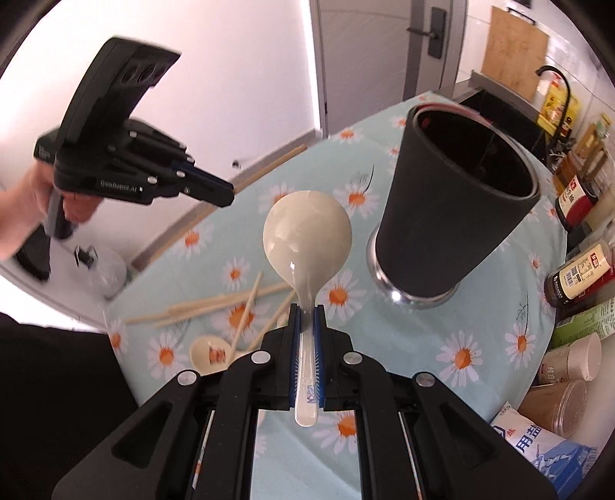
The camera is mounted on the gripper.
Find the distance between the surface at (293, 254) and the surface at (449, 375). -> About 212mm.
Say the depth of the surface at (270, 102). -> 1309mm.
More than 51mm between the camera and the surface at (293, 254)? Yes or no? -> Yes.
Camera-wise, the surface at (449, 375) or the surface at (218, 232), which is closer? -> It's the surface at (449, 375).
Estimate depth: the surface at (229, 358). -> Somewhere near 213mm.
